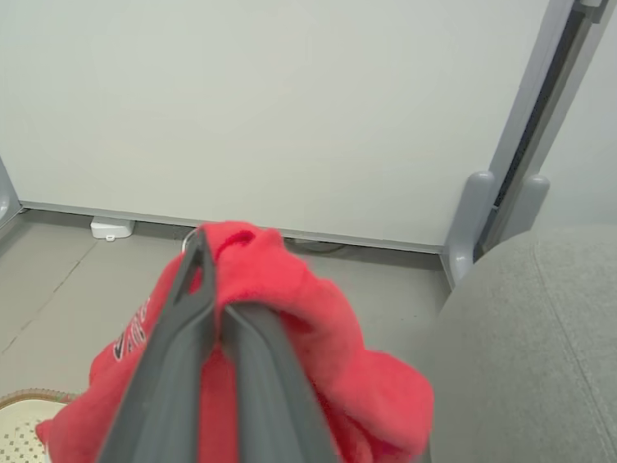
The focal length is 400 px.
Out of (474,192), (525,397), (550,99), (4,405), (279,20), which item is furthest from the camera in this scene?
(474,192)

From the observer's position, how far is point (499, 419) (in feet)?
1.096

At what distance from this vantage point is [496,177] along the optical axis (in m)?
0.707

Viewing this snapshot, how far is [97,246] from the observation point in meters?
0.819

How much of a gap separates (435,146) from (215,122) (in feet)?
1.167

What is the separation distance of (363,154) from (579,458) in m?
0.501

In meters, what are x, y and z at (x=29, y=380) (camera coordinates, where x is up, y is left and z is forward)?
(-0.242, 0.442, 0.562)

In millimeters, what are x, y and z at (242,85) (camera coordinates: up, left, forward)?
(231, 105, 622)

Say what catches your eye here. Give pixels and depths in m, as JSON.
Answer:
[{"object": "straight panel posts", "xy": [544, 70], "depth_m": 0.598}]

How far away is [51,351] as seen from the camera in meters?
0.609

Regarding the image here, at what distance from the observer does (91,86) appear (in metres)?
0.630

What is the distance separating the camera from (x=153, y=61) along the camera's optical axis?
0.601 meters

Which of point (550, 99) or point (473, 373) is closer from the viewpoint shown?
point (473, 373)

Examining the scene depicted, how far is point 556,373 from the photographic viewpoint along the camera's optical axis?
312 mm

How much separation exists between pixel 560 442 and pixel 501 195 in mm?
538

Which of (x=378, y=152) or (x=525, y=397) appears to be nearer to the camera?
(x=525, y=397)

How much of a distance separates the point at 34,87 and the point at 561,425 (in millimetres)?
833

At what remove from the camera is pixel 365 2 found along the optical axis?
0.549m
